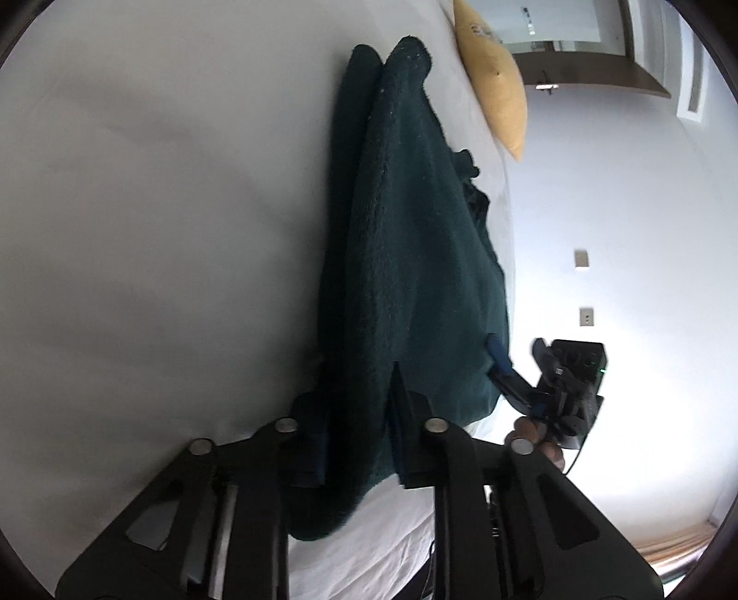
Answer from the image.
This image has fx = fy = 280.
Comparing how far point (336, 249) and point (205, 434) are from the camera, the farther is point (336, 249).
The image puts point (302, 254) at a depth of 11.8 cm.
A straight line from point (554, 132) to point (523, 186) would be 68.9 cm long.
